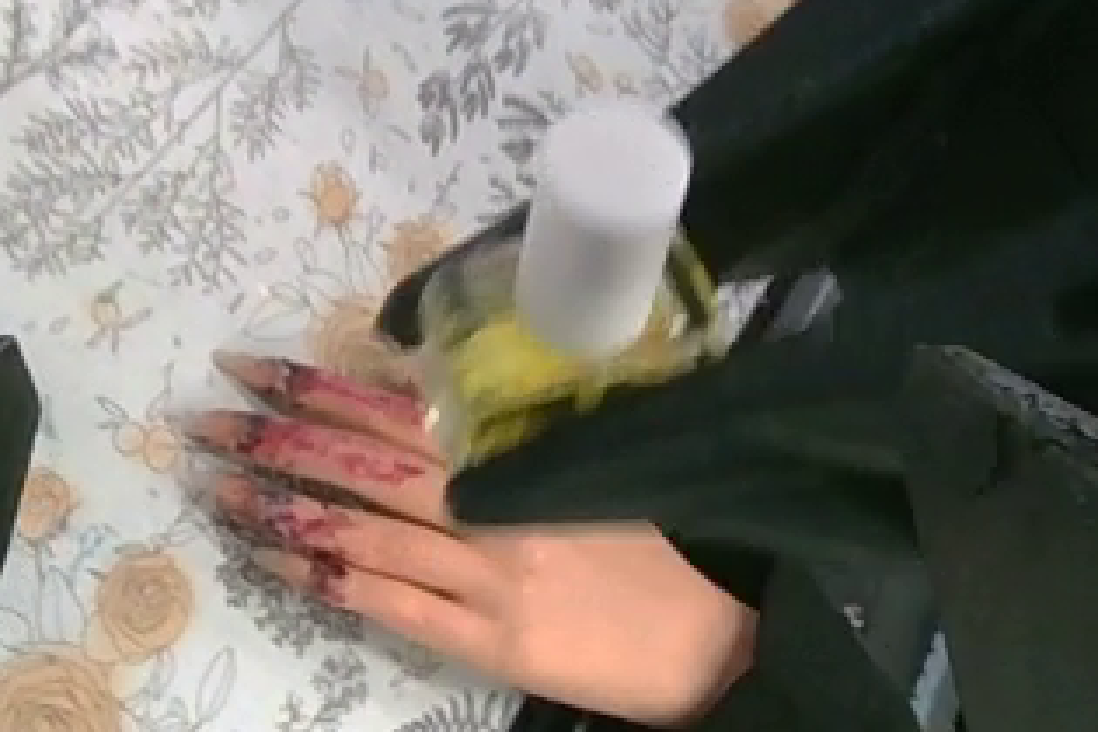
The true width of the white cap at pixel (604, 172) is 1.5 cm.
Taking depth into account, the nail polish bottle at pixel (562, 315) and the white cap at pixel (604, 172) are 2.3 cm apart.
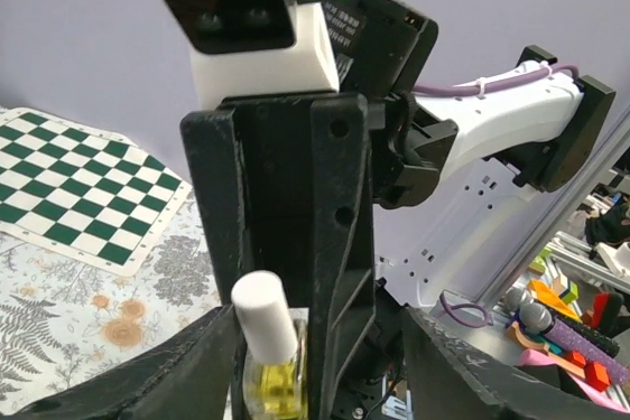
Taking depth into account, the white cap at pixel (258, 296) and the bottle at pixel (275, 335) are 1.4 cm apart.
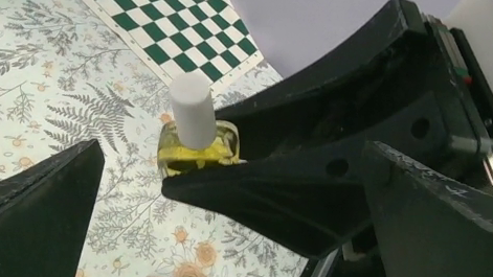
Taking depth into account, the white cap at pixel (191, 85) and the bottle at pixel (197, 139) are 2.5 cm apart.
